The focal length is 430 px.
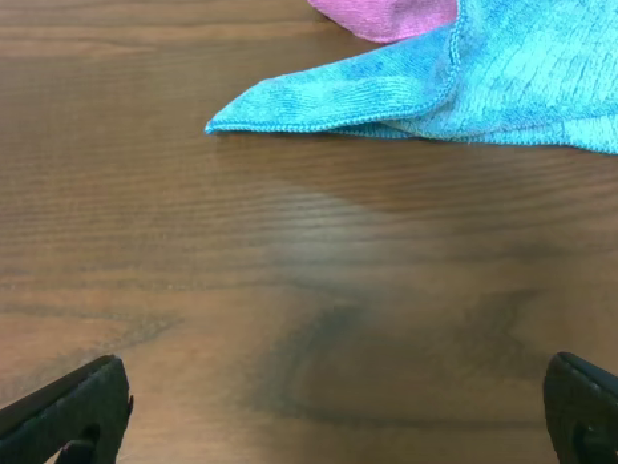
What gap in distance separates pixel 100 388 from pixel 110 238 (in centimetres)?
14.1

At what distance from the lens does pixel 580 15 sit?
229 millimetres

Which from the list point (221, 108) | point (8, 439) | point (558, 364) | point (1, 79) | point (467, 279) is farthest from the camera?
point (1, 79)

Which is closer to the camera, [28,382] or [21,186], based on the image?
[28,382]

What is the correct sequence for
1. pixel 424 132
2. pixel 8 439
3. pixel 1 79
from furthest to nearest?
pixel 1 79 → pixel 424 132 → pixel 8 439

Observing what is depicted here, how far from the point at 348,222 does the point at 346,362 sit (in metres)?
0.07

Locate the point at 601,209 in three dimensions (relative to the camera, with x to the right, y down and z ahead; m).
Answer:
(0.142, -0.011, 0.201)

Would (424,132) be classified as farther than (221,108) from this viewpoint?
No

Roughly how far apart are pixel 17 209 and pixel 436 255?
8.29 inches

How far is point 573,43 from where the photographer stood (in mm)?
225

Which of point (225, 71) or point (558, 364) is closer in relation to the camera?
point (558, 364)

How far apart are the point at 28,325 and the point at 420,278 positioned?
176 mm

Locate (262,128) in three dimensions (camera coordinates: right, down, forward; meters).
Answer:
(-0.023, -0.052, 0.216)

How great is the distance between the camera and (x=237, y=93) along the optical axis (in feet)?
0.83

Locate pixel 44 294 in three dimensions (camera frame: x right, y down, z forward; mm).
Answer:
(-121, 29, 202)

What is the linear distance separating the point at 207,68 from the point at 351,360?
19.4 cm

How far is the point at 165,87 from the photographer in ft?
0.86

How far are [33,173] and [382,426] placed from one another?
0.713 ft

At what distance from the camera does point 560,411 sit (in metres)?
0.09

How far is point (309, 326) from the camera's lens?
186 millimetres

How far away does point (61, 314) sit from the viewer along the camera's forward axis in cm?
19.7

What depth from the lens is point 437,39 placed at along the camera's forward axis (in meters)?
0.24

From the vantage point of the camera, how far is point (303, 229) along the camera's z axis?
0.21 m
